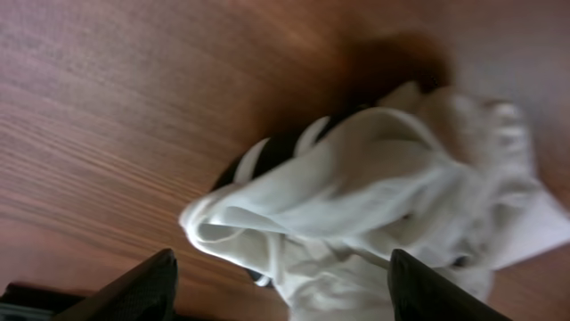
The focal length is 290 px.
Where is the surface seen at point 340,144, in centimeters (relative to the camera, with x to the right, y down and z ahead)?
(2.5, -0.8, 13.3)

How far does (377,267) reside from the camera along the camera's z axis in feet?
0.555

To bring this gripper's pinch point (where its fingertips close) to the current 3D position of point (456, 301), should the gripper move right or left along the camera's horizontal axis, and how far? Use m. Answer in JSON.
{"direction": "right", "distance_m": 0.038}

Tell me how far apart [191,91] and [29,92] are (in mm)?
89

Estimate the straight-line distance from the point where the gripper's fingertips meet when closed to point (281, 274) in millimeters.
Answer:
84

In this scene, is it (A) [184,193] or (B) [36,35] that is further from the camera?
(A) [184,193]

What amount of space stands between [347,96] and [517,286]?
0.364 metres

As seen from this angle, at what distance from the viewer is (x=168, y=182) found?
0.209 m

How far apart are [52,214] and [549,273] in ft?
1.674

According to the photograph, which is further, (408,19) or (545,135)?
(545,135)

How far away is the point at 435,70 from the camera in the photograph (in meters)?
0.161

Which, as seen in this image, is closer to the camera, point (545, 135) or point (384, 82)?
point (384, 82)

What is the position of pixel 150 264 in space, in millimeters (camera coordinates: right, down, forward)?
(-37, 28, 79)

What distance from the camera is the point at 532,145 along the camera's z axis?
7.90 inches

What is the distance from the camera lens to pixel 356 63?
156 mm

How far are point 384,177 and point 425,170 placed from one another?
0.019 meters

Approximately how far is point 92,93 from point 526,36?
9.33 inches

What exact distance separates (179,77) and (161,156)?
0.061 metres

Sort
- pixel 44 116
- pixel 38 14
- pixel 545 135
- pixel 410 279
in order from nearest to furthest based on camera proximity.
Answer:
pixel 410 279 < pixel 38 14 < pixel 44 116 < pixel 545 135

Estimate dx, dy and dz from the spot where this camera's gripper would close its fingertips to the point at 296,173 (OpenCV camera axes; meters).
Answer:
(0.005, -0.028, 0.031)

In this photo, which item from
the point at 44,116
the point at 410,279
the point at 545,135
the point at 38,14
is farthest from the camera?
the point at 545,135

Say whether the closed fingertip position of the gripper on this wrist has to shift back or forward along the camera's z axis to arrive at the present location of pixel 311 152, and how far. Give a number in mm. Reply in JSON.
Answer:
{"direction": "forward", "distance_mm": 31}

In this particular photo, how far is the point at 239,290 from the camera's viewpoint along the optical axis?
0.327m

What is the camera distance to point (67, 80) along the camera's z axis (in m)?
0.155

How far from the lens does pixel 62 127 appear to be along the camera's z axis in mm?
174

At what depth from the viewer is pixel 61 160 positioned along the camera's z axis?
19.2 cm

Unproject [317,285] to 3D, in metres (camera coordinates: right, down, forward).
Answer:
(0.019, 0.075, 0.173)
